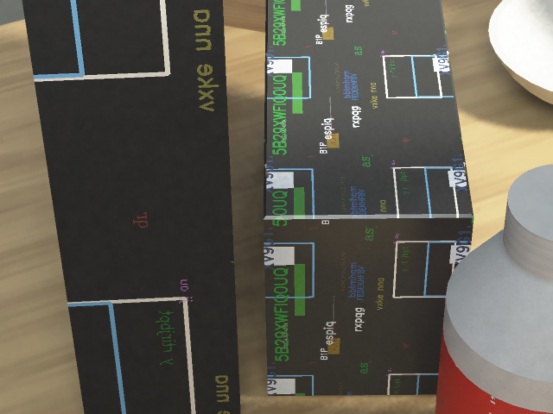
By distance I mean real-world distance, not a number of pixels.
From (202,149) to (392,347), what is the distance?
0.105m

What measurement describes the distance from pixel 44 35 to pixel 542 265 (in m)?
0.133

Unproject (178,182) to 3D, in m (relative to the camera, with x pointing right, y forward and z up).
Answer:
(-0.026, 0.389, 0.007)

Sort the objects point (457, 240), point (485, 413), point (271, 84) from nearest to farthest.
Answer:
1. point (485, 413)
2. point (457, 240)
3. point (271, 84)

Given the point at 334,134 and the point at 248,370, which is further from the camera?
the point at 248,370

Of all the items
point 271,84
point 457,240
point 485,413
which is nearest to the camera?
point 485,413

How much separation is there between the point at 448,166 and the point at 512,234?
0.241 feet

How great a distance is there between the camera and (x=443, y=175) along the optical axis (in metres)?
0.428

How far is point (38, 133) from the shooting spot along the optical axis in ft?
1.866

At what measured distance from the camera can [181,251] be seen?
1.330ft

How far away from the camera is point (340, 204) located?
419 mm

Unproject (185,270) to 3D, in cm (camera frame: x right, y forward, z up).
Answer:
(-2.5, 41.0, -1.8)

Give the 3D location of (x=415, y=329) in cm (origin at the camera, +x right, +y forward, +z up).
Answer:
(4.2, 44.5, -3.7)

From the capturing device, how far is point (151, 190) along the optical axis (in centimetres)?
39.0

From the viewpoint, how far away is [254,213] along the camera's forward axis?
532mm

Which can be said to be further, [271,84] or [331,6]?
[331,6]

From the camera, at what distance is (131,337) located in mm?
427

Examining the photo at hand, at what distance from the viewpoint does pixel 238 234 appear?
20.62 inches

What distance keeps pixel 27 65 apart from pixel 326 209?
0.741 feet

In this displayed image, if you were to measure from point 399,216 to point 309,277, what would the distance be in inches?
1.35

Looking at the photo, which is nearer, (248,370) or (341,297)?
(341,297)

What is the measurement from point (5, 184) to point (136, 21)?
20.6 centimetres

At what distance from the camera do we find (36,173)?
0.550m
